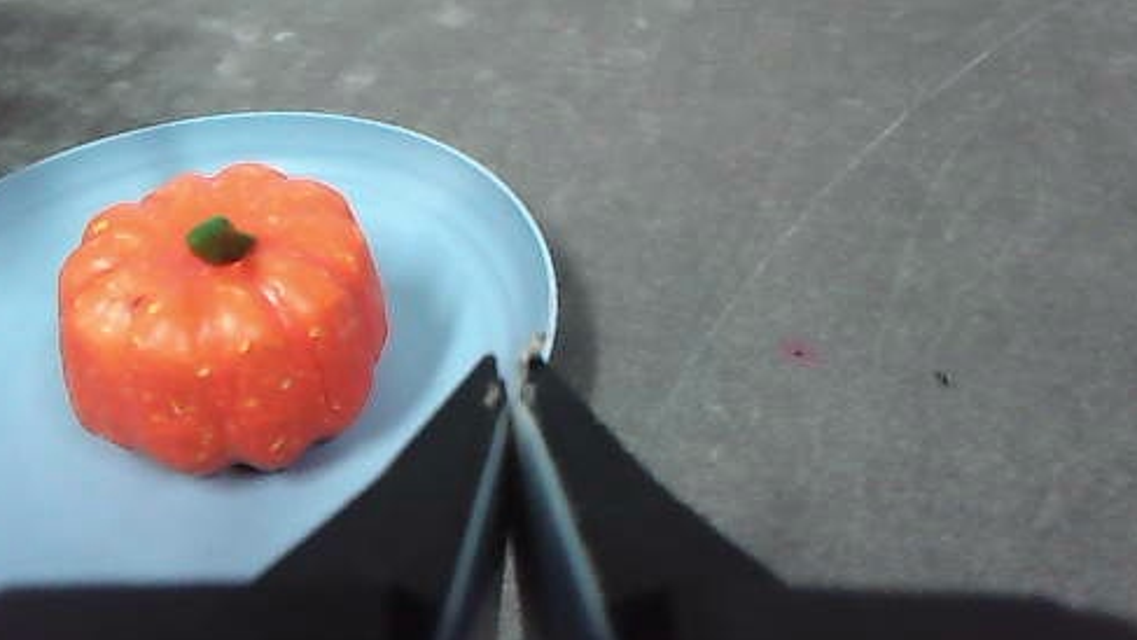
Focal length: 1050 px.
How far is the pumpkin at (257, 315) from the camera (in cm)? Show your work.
Physical size ≈ 7.5 cm
Edges: (59, 328), (383, 308)
Apparent size = √((383 − 59)² + (328 − 308)²) = 325 px
Depth = focal length × physical size / apparent size = 1050 × 7.5 / 325 = 24.2 cm
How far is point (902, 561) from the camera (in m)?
0.240
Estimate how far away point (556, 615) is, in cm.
9.2
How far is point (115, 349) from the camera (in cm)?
23.6
